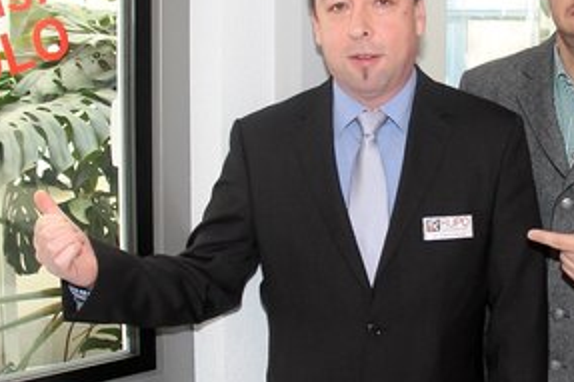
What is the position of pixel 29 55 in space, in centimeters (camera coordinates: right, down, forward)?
(-48, -25, 174)

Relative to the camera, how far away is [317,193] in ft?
4.94

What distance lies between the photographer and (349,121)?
1550mm

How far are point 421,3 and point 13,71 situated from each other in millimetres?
759

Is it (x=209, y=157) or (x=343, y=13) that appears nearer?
(x=343, y=13)

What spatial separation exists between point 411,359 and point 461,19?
1.49 metres

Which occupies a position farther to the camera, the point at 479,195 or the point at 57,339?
the point at 57,339

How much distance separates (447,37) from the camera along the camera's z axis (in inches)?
94.6

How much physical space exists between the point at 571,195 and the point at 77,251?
2.69 feet

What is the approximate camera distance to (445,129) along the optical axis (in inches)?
59.1

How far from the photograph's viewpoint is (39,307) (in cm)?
181

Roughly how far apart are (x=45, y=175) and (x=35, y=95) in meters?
0.15

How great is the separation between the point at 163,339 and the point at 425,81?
0.78 metres

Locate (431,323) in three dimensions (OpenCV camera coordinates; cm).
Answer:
(23, 21, 146)

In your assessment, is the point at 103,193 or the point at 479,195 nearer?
the point at 479,195

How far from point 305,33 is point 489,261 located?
0.65 m

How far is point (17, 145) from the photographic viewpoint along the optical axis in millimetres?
1734

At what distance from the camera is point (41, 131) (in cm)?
176

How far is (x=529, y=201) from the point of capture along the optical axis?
1.49m

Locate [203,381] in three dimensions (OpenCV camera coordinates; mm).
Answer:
(-173, 398, 1940)

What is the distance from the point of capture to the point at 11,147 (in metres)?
1.73
